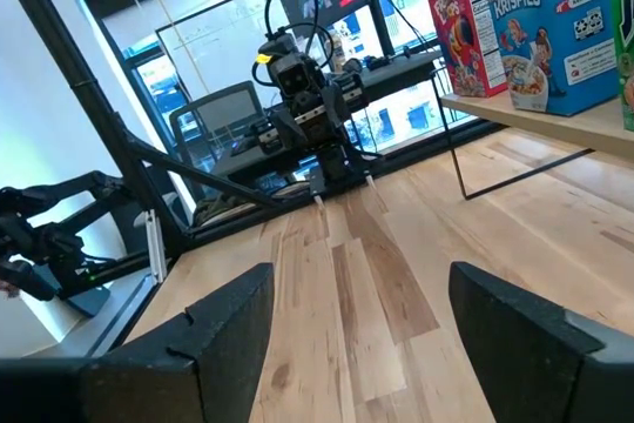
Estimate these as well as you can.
Q1. Need the left-right offset of the blue cereal box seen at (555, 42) wrt the fingertips. Roughly is fine.
A1. 5 inches right

Q2. How far is the blue cereal box beyond where the jaws currently end, along the gripper axis? Roughly is fine.
A2. 7 inches

Q3. To aim the TCP right at the blue cereal box, is that up or down in the image?
A3. up

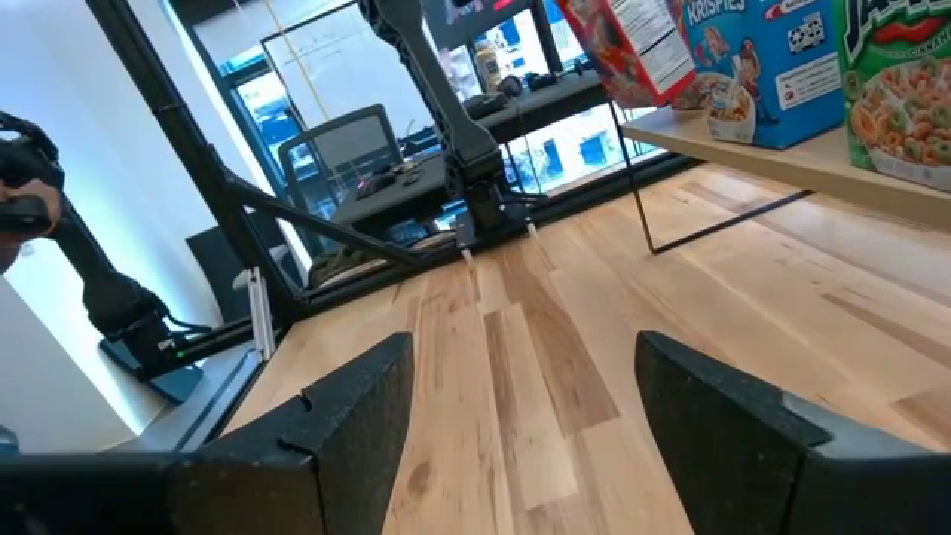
Q4. Need the left-right offset of the green cereal box seen at (896, 30) wrt the fingertips. Roughly is fine.
A4. 5 inches right

Q5. How far is the green cereal box seen at (896, 30) beyond where the jaws currently end, along the gripper axis? Roughly is fine.
A5. 3 inches

Q6. To aim the TCP right at the green cereal box seen at (896, 30), is that up or down in the image?
A6. up

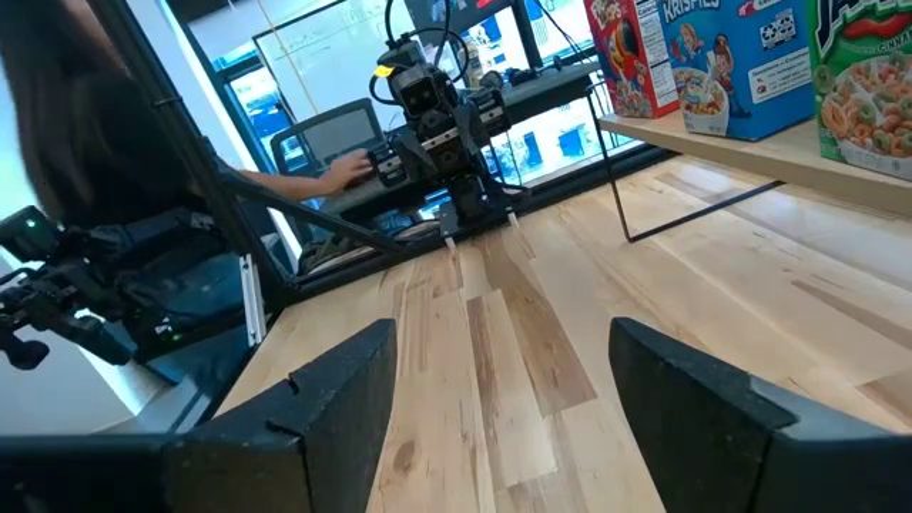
Q7. Need the left-right offset of the green cereal box seen at (862, 27) wrt the fingertips. Roughly is fine.
A7. 5 inches right

Q8. How far is the green cereal box seen at (862, 27) beyond where the jaws currently end, along the gripper axis? Roughly is fine.
A8. 3 inches

Q9. To aim the TCP right at the blue cereal box seen at (738, 54), is that up or down in the image?
A9. up

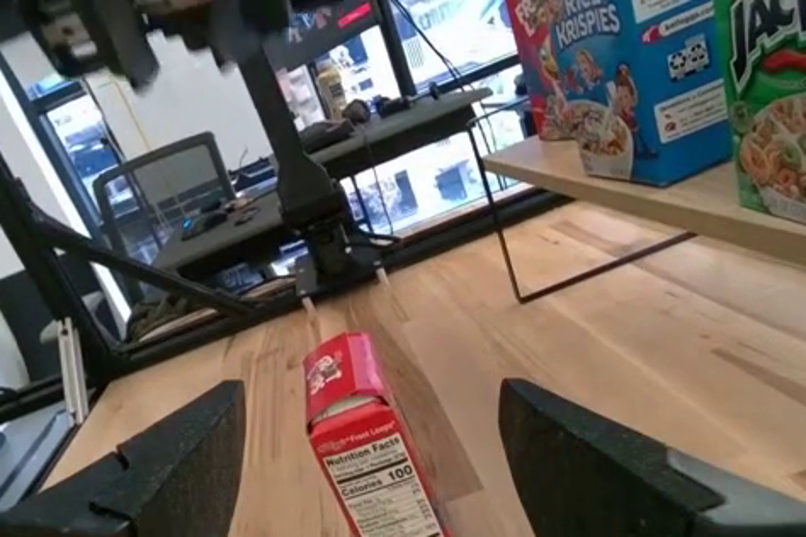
Q10. Need the left-right offset of the blue cereal box seen at (631, 53) wrt the fingertips. Roughly is fine.
A10. 5 inches right

Q11. How far is the green cereal box seen at (789, 39) beyond where the jaws currently end, along the gripper axis? Roughly is fine.
A11. 3 inches

Q12. To aim the TCP right at the green cereal box seen at (789, 39), is that up or down in the image?
A12. up

